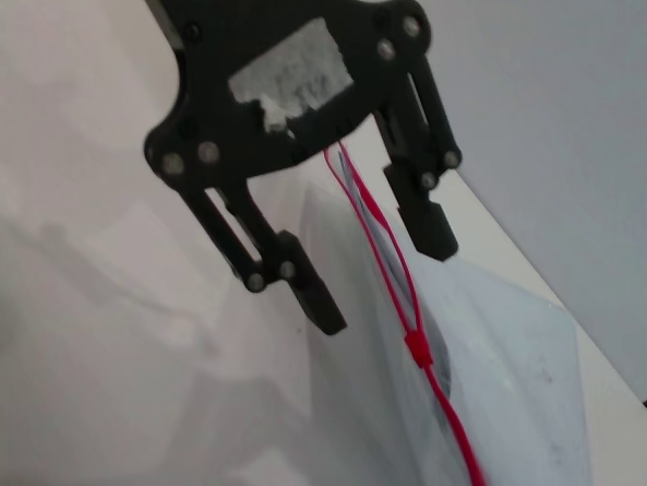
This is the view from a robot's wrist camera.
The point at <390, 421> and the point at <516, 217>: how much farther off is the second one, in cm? Approx. 15.8 cm
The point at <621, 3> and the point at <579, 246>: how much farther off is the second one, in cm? Approx. 6.3 cm
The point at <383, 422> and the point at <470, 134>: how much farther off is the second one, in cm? Approx. 17.4 cm
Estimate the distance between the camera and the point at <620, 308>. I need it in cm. Approx. 42.0 cm
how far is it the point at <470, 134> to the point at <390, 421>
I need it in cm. Approx. 24.7 cm
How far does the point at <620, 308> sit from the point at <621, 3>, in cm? Approx. 18.3 cm
